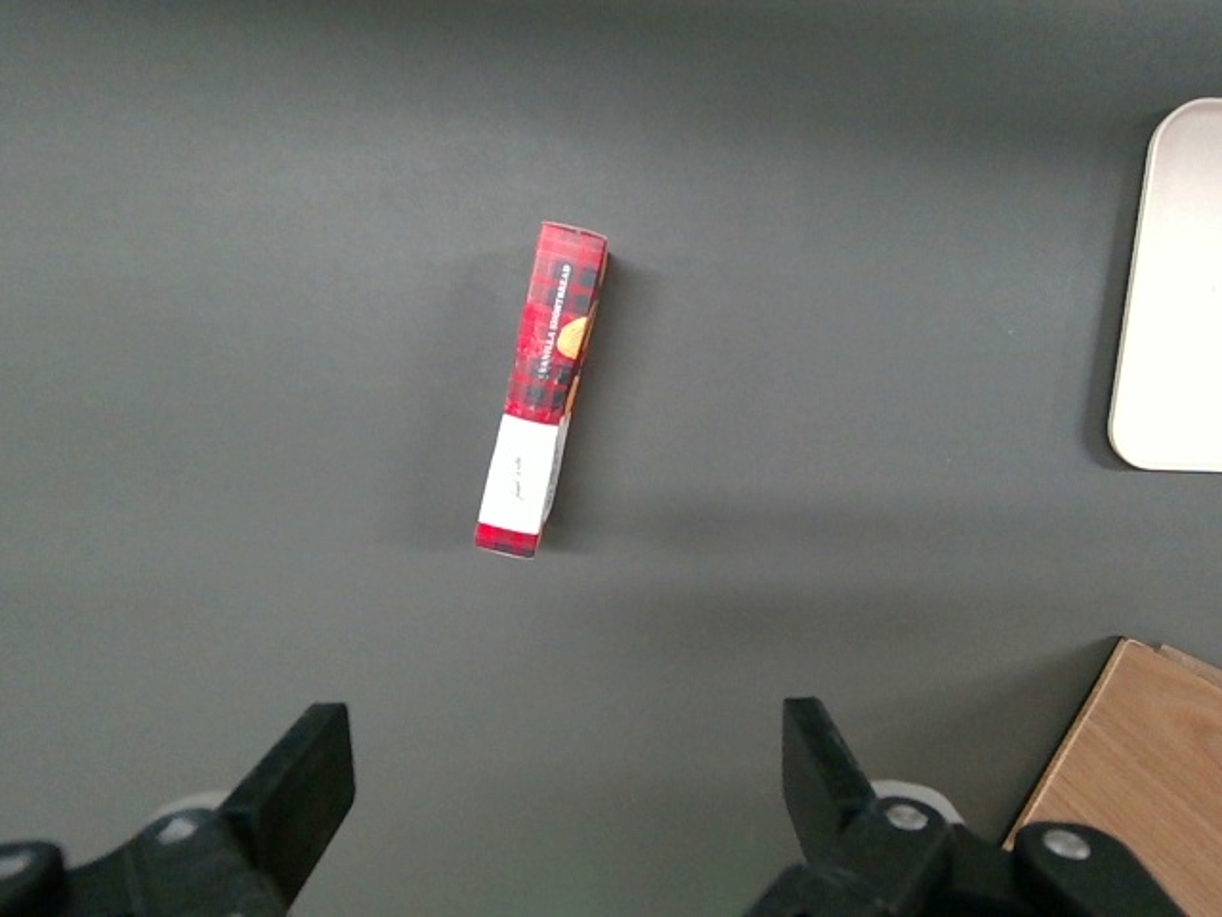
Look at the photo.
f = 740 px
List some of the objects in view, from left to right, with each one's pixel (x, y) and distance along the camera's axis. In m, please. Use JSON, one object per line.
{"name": "red plaid box", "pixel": [558, 316], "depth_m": 0.446}
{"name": "white plastic tray", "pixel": [1167, 396], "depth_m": 0.553}

